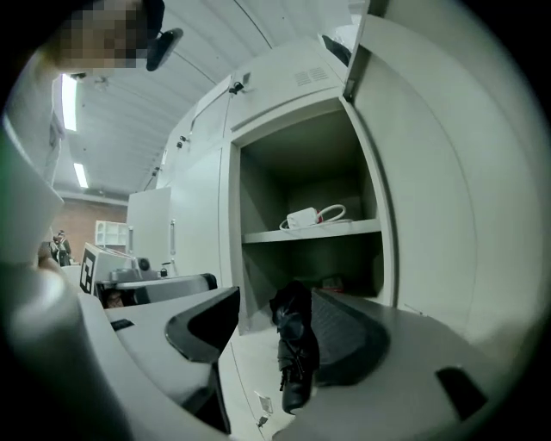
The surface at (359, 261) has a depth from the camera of 46.9 cm.
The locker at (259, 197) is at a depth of 40.0 cm.
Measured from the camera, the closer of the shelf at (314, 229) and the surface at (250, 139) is the shelf at (314, 229).
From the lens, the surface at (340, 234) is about 20.3 cm away.
